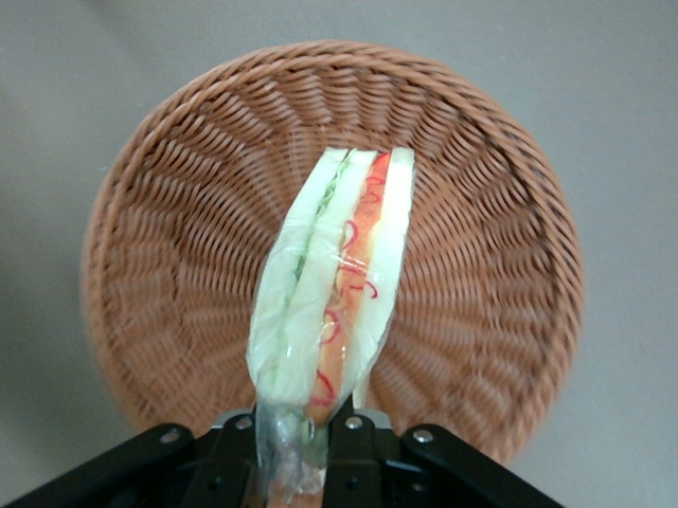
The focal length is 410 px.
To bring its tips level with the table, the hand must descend 13.5 cm.
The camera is 28.8 cm above the table.
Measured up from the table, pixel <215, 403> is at 2.3 cm.
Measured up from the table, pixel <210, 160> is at 2.0 cm.
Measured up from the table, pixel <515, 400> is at 5.0 cm.
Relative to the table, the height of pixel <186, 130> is 4.5 cm.
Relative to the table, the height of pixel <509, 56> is 0.0 cm.
